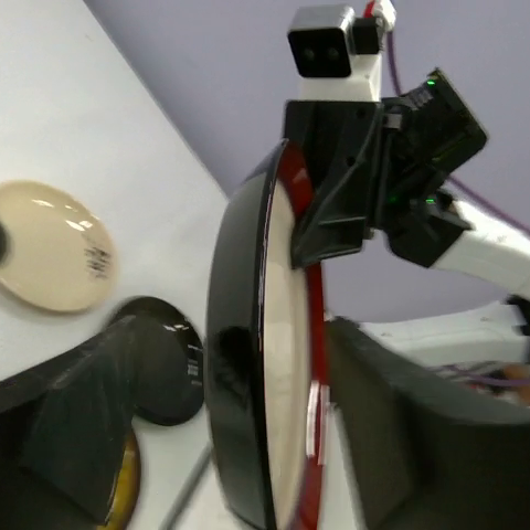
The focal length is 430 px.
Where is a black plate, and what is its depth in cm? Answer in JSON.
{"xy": [166, 350], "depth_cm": 49.9}
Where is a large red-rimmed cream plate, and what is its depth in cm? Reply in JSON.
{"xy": [260, 435], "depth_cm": 13.0}
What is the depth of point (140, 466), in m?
0.40
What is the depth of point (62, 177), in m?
0.51
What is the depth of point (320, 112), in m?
0.29
